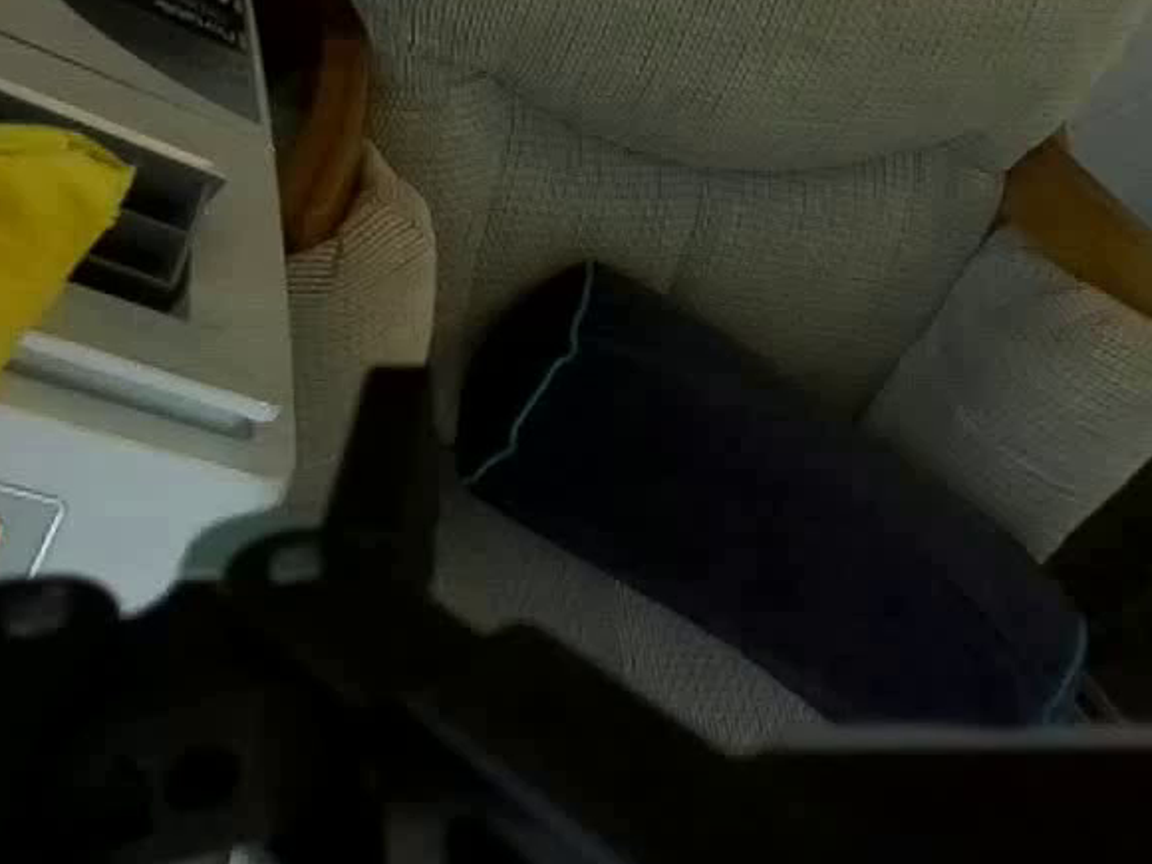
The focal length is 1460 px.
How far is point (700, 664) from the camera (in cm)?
100.2
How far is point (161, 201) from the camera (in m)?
0.553
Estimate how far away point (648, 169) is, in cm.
94.1
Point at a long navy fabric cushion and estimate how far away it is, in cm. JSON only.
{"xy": [642, 445], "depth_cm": 89.4}
